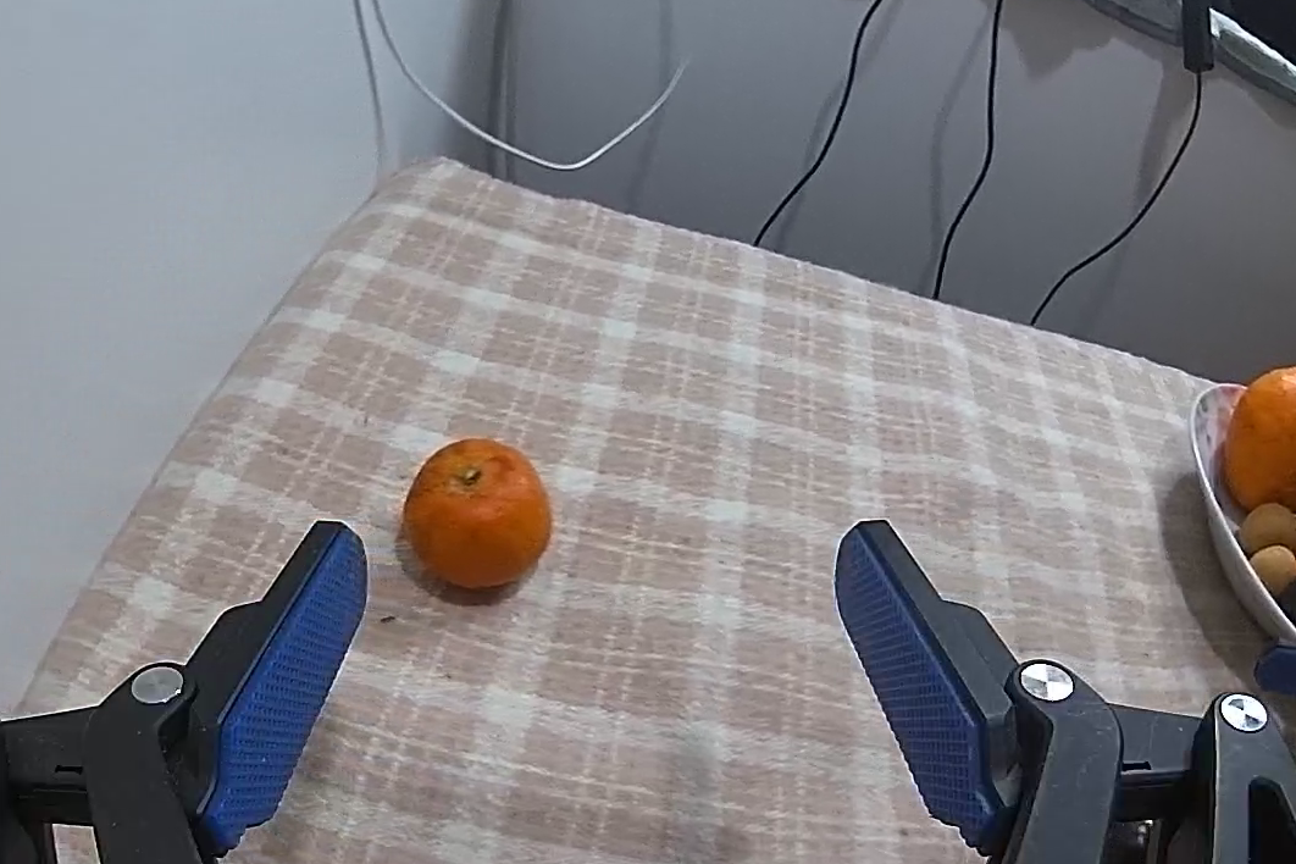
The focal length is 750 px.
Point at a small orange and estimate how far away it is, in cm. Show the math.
Pixel: (477, 510)
Edge pixels: (436, 450), (515, 581)
Apparent size = √((515 - 436)² + (581 - 450)²) = 153 px
True size ≈ 3.9 cm
Depth = focal length × true size / apparent size = 750 × 3.9 / 153 = 19.1 cm
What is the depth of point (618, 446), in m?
0.240
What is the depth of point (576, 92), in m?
0.496
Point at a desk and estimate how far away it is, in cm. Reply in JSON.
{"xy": [738, 377], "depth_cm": 27.4}
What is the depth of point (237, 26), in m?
0.183
